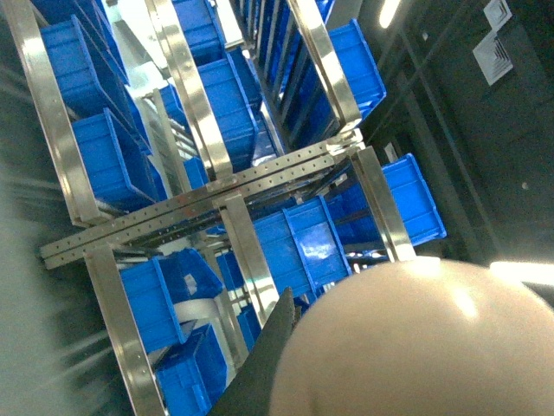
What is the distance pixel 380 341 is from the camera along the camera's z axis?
64 mm

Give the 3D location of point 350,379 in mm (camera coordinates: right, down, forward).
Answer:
(12, 29, 62)

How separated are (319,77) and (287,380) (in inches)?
58.23

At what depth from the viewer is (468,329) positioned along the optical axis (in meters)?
0.062

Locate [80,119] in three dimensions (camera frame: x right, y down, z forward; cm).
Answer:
(-93.2, -45.1, 155.9)

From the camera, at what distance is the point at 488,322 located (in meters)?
0.063

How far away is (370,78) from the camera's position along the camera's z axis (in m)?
1.438

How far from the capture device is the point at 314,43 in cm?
139.4

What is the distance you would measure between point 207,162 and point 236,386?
52.17 inches

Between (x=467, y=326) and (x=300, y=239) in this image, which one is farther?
(x=300, y=239)

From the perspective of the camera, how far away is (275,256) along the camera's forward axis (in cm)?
138.3

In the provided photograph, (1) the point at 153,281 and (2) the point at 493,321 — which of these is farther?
(1) the point at 153,281

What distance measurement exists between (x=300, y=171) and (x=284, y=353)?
1.441m

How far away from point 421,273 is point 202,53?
5.239 feet

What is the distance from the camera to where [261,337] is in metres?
0.092

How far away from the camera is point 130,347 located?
129.7 centimetres

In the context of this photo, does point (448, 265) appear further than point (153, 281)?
No

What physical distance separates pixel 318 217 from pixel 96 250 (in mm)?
888

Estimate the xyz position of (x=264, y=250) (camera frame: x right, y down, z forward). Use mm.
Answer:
(-85, 131, 1385)

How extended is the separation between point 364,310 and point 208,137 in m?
1.355

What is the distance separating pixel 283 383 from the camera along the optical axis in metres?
0.072
